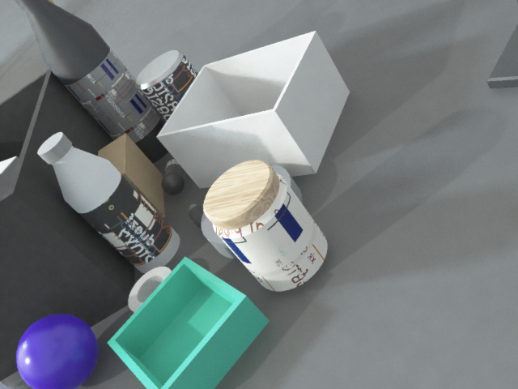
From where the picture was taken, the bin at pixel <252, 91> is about 0.705 m away.
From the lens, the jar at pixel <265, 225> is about 0.438 m away.
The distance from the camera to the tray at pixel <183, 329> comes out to 0.521 m.
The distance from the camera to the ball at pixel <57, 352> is 0.505 m.
